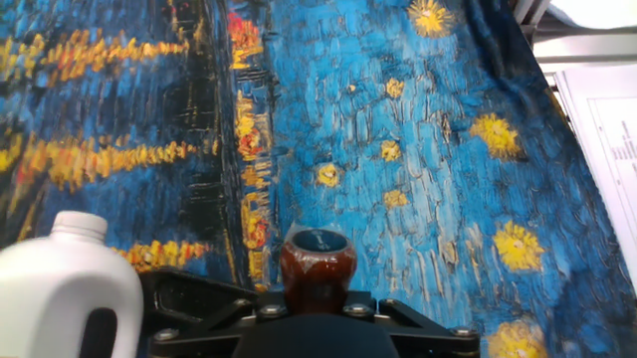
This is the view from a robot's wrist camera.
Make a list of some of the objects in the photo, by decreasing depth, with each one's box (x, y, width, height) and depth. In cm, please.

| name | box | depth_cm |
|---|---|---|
| white paper sheet | [556, 65, 81, 221] | 50.1 |
| white plastic bottle | [0, 212, 143, 146] | 32.0 |

